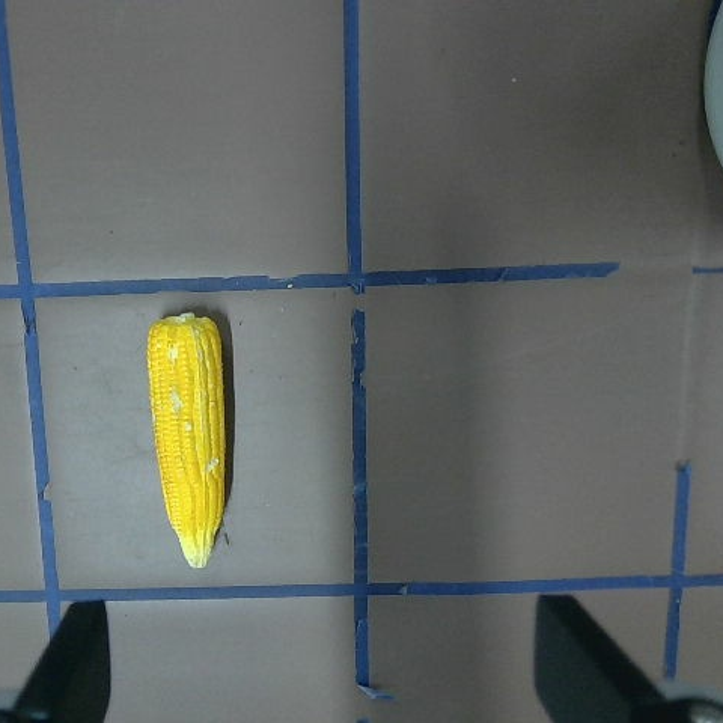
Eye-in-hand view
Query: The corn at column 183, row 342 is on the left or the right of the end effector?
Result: left
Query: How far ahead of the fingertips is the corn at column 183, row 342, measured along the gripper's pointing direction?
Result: roughly 31.0 cm
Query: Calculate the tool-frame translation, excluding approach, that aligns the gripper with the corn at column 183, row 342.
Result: 6.7 cm to the left, 3.7 cm up
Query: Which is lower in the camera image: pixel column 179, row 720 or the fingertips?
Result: pixel column 179, row 720
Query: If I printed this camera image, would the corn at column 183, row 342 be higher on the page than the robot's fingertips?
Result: yes
